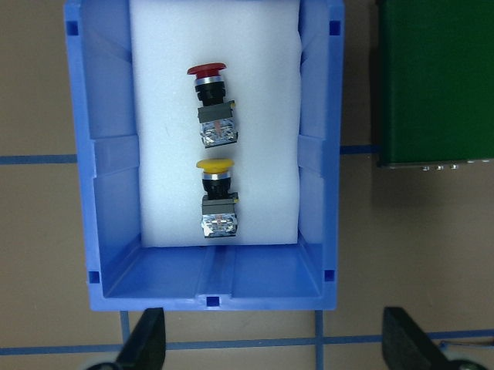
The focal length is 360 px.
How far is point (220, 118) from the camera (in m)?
0.345
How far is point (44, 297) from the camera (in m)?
0.435
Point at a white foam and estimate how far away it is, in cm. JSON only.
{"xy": [251, 36], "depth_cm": 36.3}
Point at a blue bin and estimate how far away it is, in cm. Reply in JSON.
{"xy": [131, 277], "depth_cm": 33.3}
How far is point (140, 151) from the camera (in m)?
0.379
